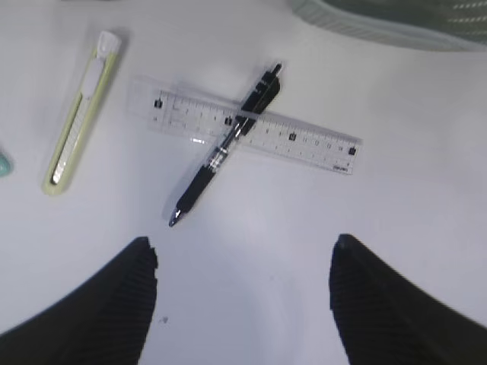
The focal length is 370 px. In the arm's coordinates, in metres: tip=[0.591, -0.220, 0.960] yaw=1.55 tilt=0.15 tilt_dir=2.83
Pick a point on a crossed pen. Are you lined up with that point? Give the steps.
Crossed pen: pixel (222, 148)
Spot straight below the gripper: (227, 142)
Error right in the picture ≈ -0.004 m
Error up in the picture ≈ -0.004 m
Picture right, in the arm's axes = (cos(yaw), sin(yaw)) = (cos(1.55), sin(1.55)) = (0.021, 1.000)
Picture up, in the arm's axes = (-sin(yaw), cos(yaw)) = (-1.000, 0.021)
Move = error right × picture right + error up × picture up = -0.004 × (0.021, 1.000) + (-0.004) × (-1.000, 0.021) = (0.004, -0.004) m
Target = tip + move = (0.591, -0.220) + (0.004, -0.004) = (0.595, -0.224) m
Distance to move = √(0.004² + (-0.004)²) = 0.006 m
Lined up (within 0.02 m)? 0.006 < 0.02, so yes
